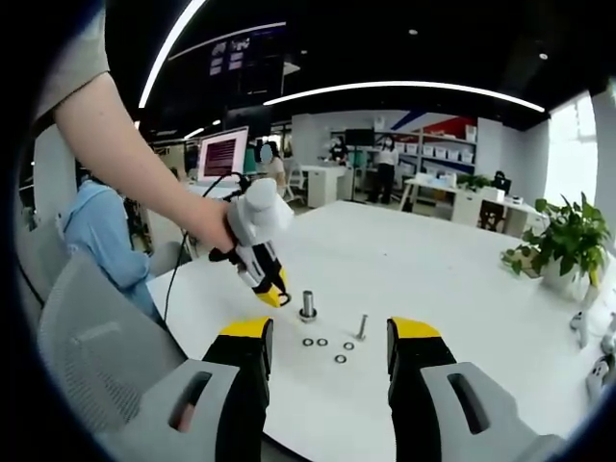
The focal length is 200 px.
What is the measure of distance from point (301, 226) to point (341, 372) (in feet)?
2.165

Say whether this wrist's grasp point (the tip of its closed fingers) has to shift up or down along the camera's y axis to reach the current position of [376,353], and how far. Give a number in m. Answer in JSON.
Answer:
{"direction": "down", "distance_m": 0.156}

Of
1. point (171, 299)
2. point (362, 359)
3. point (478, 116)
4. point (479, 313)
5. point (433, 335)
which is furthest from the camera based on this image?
point (478, 116)

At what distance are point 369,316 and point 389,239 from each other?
0.438 m

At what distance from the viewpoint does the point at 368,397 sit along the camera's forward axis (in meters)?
0.215

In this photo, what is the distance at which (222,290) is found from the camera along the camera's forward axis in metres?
0.440

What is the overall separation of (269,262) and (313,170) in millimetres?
3477

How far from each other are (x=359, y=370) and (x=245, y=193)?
30.5cm

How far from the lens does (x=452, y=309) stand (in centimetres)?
37.7

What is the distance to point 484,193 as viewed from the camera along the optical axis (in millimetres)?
2239

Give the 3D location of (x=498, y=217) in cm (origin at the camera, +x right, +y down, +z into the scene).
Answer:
(326.7, -24.4, 276.4)

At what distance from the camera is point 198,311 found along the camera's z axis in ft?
1.176

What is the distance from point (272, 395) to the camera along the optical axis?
214mm

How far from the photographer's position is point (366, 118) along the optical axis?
511.2 centimetres

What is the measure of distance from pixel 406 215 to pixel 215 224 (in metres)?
1.055

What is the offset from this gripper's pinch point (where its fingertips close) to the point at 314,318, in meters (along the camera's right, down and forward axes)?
(-0.030, 0.115, 0.240)

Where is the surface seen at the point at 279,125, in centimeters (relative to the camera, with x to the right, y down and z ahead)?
(-145.5, -345.0, 597.8)

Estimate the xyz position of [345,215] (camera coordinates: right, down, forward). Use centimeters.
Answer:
(11.1, -7.7, 104.7)

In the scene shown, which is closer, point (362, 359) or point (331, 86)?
point (362, 359)

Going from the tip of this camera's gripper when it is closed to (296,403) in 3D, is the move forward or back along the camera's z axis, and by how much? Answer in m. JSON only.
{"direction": "forward", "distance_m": 0.077}

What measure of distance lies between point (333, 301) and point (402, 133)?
5.376m

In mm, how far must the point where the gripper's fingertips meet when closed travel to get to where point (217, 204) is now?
214

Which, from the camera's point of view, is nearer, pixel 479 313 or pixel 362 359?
pixel 362 359

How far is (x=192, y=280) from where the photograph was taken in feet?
1.503

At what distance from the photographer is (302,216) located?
1.011 meters

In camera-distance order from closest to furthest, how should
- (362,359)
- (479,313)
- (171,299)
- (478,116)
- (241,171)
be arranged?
1. (362,359)
2. (479,313)
3. (171,299)
4. (241,171)
5. (478,116)
